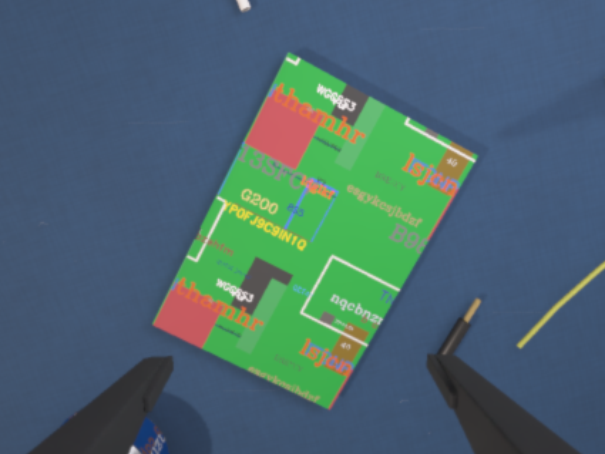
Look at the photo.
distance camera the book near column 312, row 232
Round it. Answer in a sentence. From the lens, the book near column 312, row 232 is about 26 centimetres away.
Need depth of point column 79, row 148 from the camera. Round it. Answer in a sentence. The distance from the camera to point column 79, row 148 comes out to 25 centimetres.
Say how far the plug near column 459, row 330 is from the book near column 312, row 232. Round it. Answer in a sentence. The straight-line distance between the plug near column 459, row 330 and the book near column 312, row 232 is 12 centimetres.
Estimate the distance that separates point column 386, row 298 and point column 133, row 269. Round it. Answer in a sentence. The vector from point column 386, row 298 to point column 133, row 269 has a length of 17 centimetres.
